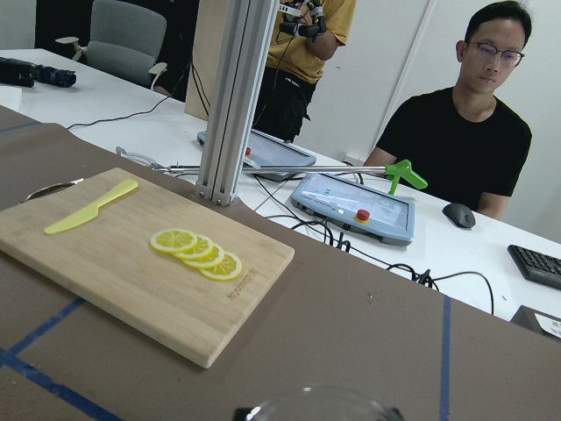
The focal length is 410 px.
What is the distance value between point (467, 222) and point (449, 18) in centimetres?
148.3

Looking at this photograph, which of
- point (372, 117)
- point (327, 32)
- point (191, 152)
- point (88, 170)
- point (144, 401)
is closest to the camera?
point (144, 401)

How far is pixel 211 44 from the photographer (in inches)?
48.90

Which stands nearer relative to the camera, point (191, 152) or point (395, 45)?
point (191, 152)

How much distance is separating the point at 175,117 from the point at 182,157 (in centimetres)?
30.0

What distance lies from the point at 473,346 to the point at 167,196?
1.595ft

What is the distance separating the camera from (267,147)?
1182 mm

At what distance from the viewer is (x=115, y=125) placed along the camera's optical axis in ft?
3.671

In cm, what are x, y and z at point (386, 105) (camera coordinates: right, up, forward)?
(61.2, 60.6, 237.4)

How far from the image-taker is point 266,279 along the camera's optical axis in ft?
1.698

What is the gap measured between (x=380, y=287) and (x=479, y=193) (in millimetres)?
951

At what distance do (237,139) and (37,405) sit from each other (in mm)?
412

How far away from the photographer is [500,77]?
1248 millimetres

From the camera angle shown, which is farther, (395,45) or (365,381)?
(395,45)

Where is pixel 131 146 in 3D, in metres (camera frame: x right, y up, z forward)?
(-0.382, 0.161, 1.036)

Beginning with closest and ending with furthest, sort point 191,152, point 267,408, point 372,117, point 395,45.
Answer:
point 267,408, point 191,152, point 395,45, point 372,117

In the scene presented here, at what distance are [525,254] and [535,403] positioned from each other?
63.7 cm

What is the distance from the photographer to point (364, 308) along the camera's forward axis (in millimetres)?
544

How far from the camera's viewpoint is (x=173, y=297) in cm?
44.9

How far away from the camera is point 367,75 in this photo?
2346mm

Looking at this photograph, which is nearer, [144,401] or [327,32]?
[144,401]

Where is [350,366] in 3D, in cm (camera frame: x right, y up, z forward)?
(7.6, -17.5, 45.2)

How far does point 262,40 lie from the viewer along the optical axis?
0.548m
